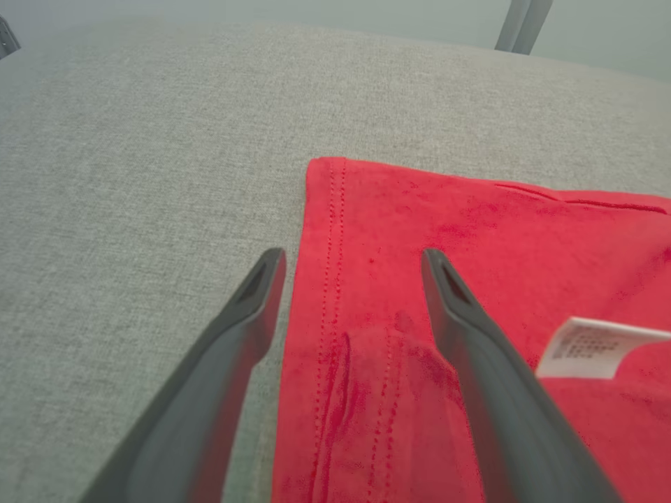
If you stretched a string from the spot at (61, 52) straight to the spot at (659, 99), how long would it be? 19.5 inches
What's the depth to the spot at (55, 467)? 4.0 inches
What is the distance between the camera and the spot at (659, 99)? 10.1 inches
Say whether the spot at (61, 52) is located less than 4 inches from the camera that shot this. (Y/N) N
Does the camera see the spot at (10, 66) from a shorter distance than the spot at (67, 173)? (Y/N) N
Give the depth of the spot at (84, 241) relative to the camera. 5.7 inches
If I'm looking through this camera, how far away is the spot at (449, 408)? 4.3 inches
